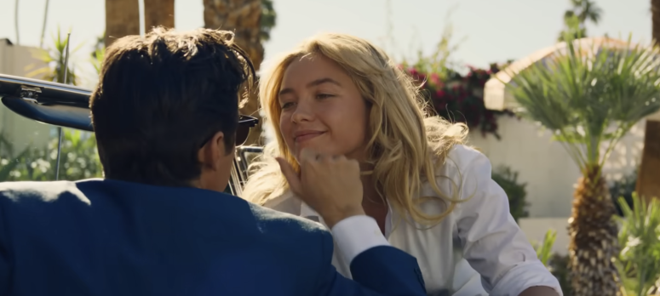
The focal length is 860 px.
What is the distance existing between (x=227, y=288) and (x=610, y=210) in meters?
7.11

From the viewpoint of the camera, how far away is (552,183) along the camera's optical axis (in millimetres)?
18634

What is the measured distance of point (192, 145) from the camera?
1.64 metres

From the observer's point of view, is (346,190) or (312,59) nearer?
(346,190)

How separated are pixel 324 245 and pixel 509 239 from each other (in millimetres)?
1050

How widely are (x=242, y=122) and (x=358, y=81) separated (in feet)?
1.30

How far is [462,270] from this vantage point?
2774 millimetres

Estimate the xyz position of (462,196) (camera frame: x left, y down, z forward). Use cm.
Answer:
(-40, 15, 262)

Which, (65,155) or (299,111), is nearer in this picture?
(299,111)

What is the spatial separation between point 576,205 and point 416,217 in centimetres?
595

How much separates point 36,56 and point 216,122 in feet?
23.0

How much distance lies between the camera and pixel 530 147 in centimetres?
1807

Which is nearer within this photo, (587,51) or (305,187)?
(305,187)

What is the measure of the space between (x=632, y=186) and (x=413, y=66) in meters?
5.66

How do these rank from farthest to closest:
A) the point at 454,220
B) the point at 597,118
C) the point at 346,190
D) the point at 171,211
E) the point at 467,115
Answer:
the point at 467,115, the point at 597,118, the point at 454,220, the point at 346,190, the point at 171,211

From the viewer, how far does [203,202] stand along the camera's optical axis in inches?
62.0

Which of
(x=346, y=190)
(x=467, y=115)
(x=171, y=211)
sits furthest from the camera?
(x=467, y=115)

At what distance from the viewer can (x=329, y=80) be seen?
2724mm

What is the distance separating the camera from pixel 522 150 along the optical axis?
17925 millimetres

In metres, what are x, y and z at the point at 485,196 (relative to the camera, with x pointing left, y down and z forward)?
(-0.47, 0.15, 2.60)

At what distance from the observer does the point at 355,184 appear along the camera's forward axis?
2188mm

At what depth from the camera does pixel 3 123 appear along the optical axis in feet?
9.04

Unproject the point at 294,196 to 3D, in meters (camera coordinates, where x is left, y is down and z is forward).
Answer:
(0.12, 0.16, 2.79)
